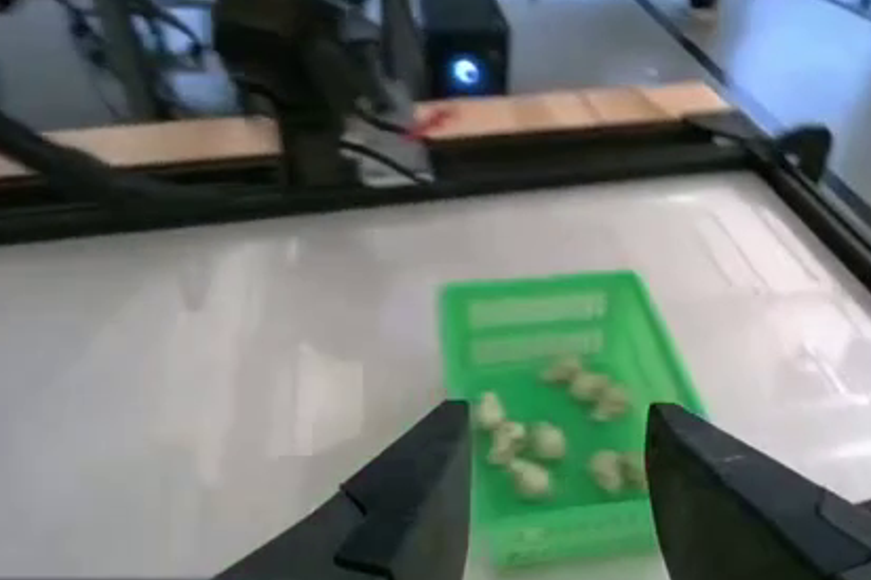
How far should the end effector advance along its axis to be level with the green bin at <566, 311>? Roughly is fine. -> That'd be 0.27 meters.
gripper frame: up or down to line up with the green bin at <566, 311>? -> Shift down.
